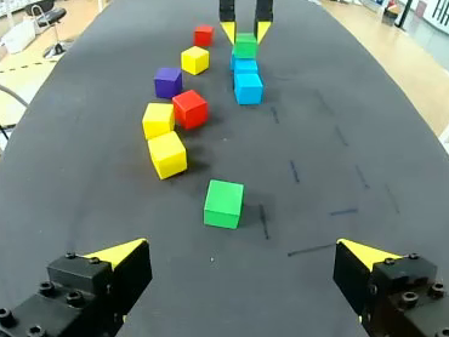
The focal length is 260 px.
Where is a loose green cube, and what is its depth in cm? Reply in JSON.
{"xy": [223, 203], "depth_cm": 20.7}
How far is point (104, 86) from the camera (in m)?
0.332
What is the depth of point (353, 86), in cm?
41.7
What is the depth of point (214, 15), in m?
0.549
